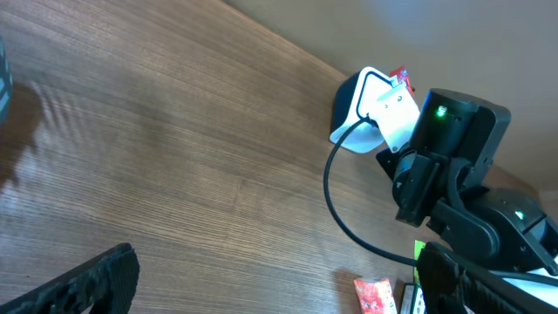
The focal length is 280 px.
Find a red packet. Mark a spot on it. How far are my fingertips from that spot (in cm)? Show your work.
Where the fingertips would meet: pixel (276, 258), depth ≈ 9.5 cm
Red packet: pixel (375, 293), depth ≈ 39.9 cm
Forward = object depth - fingertip depth = 39.9 - 9.5 = 30.4 cm
Right of the fingertips ≈ 13.7 cm
Down from the fingertips ≈ 15.9 cm
Straight-line distance = sqrt(forward^2 + right^2 + down^2) = sqrt(30.4^2 + 13.7^2 + 15.9^2) = 36.9 cm
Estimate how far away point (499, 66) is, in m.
0.494
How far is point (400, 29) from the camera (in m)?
0.464
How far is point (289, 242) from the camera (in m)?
0.402
